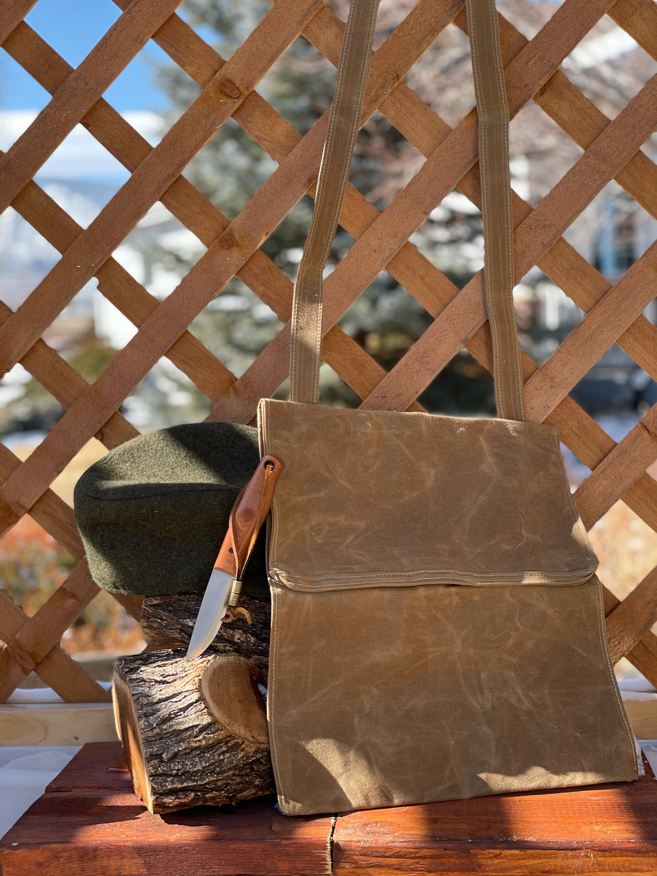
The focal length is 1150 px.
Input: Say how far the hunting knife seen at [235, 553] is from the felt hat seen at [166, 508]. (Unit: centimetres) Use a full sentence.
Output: Measured point to point, the hunting knife seen at [235, 553] and the felt hat seen at [166, 508] are 8.1 centimetres apart.
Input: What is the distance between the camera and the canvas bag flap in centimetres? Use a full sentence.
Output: The canvas bag flap appears at a camera distance of 112.6 centimetres.
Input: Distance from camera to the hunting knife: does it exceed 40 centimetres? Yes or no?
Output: Yes.
